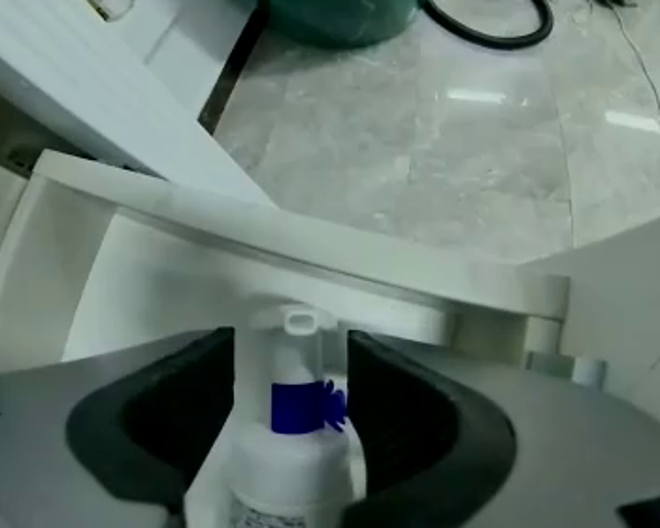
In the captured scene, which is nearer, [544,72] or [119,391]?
[119,391]

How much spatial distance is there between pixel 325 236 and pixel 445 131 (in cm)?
70.2

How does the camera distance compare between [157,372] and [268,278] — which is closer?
[157,372]

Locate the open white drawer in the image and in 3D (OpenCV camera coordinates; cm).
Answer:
(102, 251), at (-14.1, -0.1, 14.7)

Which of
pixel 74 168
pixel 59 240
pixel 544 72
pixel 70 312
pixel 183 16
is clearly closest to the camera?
pixel 74 168

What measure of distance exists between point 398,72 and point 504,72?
12.11 inches

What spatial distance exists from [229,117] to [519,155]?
32.82 inches

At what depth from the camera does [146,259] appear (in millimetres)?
148

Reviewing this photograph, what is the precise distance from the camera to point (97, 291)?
5.64 inches

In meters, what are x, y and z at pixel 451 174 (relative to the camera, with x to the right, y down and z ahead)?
(0.292, -0.200, 0.629)

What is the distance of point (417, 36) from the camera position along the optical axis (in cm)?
69.1

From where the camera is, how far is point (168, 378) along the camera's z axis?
6.8 centimetres

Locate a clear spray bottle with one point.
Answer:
[274,506]

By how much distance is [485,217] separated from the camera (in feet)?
1.986

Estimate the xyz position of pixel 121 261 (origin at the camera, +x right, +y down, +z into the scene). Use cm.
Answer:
(-12.5, 0.4, 14.7)

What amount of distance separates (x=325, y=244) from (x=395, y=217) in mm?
581

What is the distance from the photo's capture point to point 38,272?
0.353 ft

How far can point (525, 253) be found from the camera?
582mm

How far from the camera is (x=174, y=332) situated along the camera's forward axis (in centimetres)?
14.2
